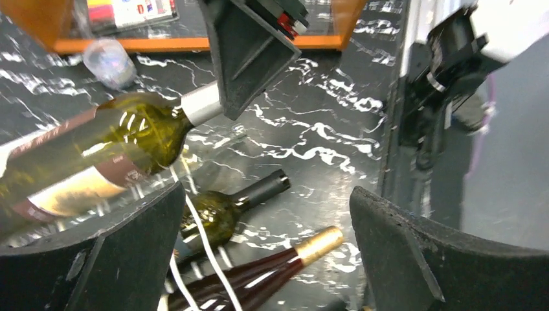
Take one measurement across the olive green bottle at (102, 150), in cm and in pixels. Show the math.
Real span: about 7.9 cm
Edges: (83, 113), (123, 191)
Span in the image = sqrt((123 - 83)^2 + (191 - 113)^2) = 88 px
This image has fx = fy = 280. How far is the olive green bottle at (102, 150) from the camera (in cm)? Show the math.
Distance = focal length * real span / span in the image = 280 * 7.9 / 88 = 25.1 cm
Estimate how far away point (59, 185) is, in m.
0.234
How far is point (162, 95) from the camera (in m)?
0.453
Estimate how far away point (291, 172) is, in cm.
41.9
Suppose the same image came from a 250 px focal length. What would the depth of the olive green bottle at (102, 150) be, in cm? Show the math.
Distance = focal length * real span / span in the image = 250 * 7.9 / 88 = 22.4 cm
